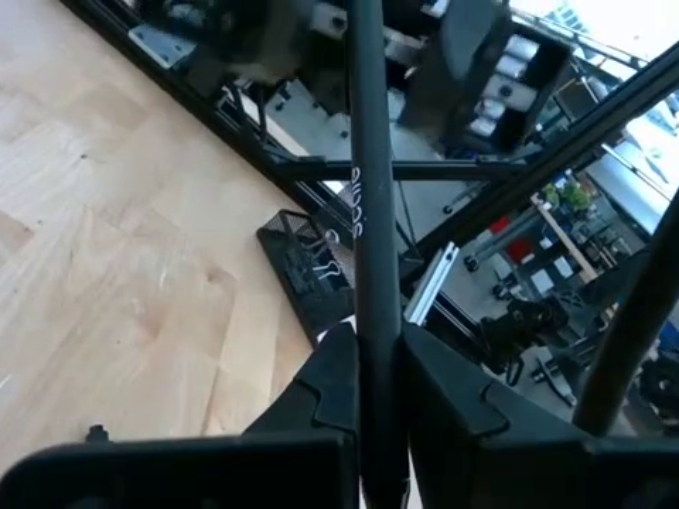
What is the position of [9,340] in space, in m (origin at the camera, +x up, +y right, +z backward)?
(-0.042, -0.163, -0.222)

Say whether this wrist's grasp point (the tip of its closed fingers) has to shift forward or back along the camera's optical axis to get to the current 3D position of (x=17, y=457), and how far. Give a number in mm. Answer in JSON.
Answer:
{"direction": "forward", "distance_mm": 85}

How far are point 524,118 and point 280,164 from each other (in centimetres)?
38.5

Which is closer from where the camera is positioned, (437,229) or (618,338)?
(618,338)

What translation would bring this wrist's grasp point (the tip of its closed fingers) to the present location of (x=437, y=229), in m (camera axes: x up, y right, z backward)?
(0.054, 0.124, -0.514)

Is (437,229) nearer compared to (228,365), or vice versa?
(228,365)

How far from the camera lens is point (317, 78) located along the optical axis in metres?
0.21

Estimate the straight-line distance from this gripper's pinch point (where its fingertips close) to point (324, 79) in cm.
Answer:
14.0

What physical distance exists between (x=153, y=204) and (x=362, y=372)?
33.5 cm

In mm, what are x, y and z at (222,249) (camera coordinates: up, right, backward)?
(4, -103, -404)

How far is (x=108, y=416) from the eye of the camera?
0.24m

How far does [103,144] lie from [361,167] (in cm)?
33.4

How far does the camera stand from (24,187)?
0.930ft

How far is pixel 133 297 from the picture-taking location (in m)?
0.30

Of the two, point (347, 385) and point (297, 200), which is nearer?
point (347, 385)

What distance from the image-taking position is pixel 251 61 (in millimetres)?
196

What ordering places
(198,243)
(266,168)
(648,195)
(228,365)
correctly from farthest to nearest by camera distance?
1. (648,195)
2. (266,168)
3. (198,243)
4. (228,365)

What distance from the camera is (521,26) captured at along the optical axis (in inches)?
7.56

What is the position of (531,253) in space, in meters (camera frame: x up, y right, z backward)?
(0.006, 1.916, -4.588)

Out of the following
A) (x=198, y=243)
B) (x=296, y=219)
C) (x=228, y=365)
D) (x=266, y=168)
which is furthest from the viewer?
(x=266, y=168)

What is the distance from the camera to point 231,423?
294 mm

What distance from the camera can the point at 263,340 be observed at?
1.217 ft

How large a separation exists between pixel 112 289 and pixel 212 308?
7.9cm

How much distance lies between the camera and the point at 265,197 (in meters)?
0.53

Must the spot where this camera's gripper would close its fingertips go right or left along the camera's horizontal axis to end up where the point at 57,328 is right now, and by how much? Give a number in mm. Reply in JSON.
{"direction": "left", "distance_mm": 162}

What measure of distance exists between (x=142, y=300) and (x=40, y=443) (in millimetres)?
111

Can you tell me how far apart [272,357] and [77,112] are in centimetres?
25.3
